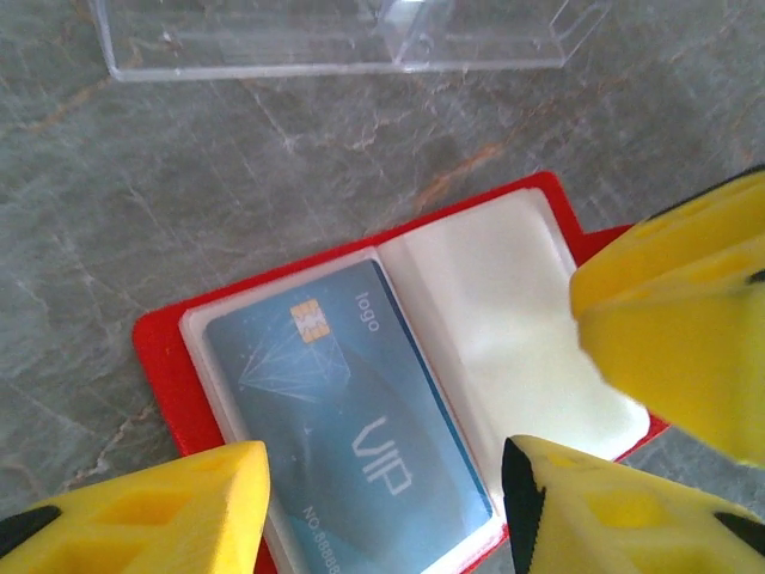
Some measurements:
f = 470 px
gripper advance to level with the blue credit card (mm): 22
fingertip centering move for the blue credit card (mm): 1 left, 33 down
